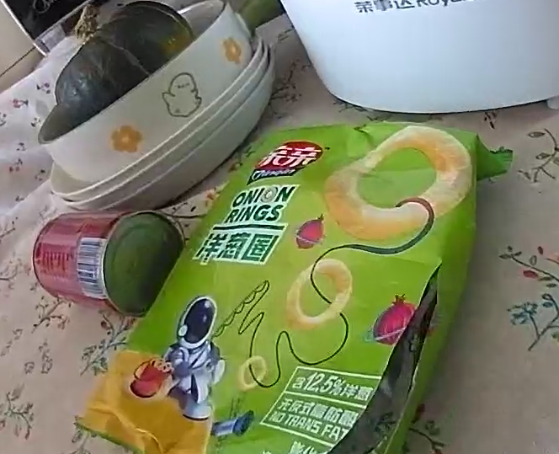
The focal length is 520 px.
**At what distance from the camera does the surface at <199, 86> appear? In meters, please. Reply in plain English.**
In this image, the depth of the surface at <199, 86> is roughly 0.28m.

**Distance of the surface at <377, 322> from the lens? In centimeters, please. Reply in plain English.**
The surface at <377, 322> is at a depth of 16cm.

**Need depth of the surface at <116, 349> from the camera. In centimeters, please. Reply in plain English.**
The depth of the surface at <116, 349> is 25cm.

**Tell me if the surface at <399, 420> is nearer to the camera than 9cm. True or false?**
false

